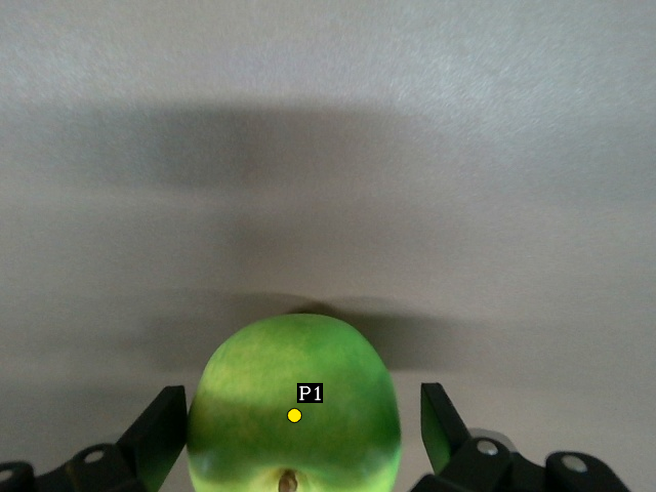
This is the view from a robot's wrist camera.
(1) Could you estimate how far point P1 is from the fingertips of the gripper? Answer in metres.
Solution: approximately 0.043 m
